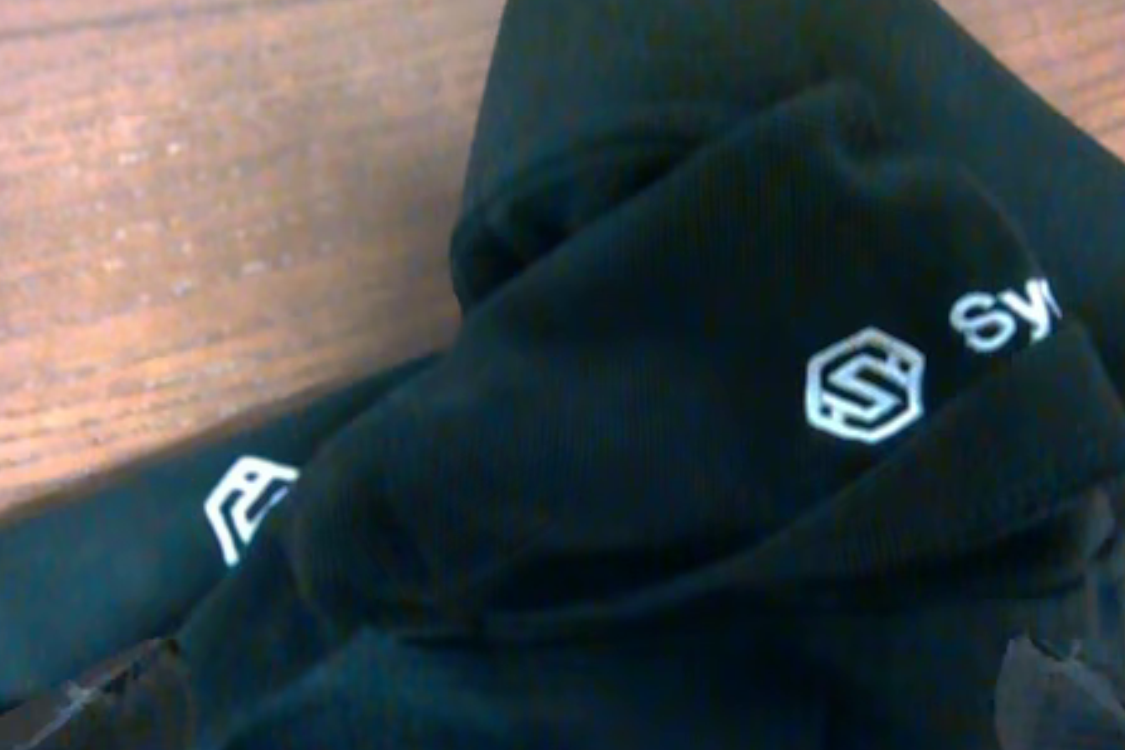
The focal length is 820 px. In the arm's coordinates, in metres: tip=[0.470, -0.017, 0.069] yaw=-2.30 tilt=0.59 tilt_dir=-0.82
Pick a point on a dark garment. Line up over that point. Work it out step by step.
Dark garment: at (814, 436)
Spot straight below the gripper: (567, 637)
Error right in the image ≈ 0.045 m
Error up in the image ≈ 0.038 m
Image right, in the arm's axes = (cos(yaw), sin(yaw)) = (cos(-2.30), sin(-2.30)) = (-0.666, -0.746)
Image up, in the arm's axes = (-sin(yaw), cos(yaw)) = (0.746, -0.666)
Move = error right × image right + error up × image up = 0.045 × (-0.666, -0.746) + 0.038 × (0.746, -0.666) = (-0.002, -0.059) m
New position = tip + move = (0.470, -0.017) + (-0.002, -0.059) = (0.468, -0.076) m
Length of the move = √((-0.002)² + (-0.059)²) = 0.059 m
Lined up already (within 0.02 m)? 0.059 ≥ 0.02, so no
